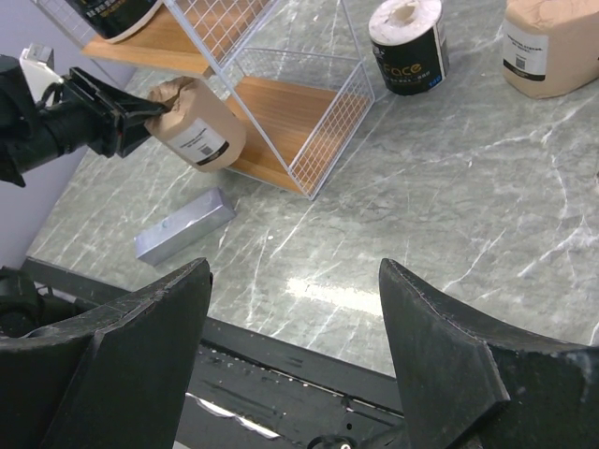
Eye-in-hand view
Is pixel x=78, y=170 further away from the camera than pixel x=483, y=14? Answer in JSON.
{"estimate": true}
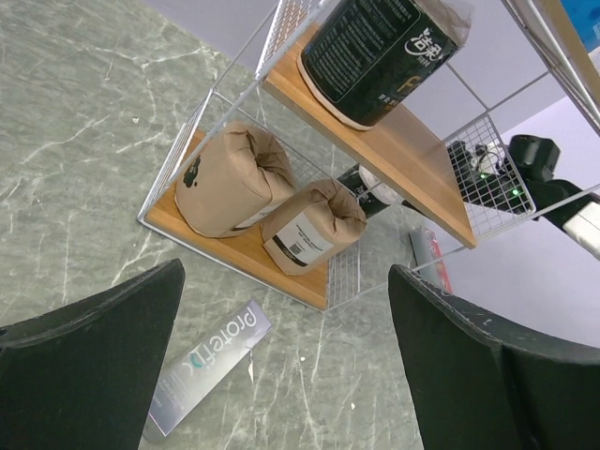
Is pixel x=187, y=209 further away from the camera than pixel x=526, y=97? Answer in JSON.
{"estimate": false}
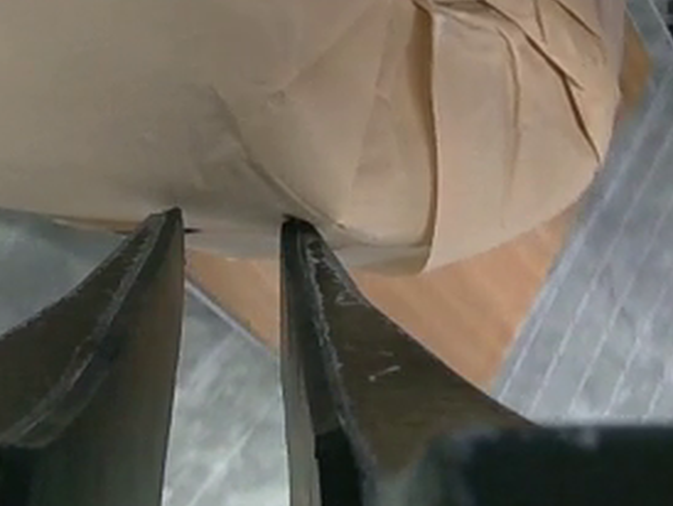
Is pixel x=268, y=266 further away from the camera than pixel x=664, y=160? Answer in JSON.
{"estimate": false}
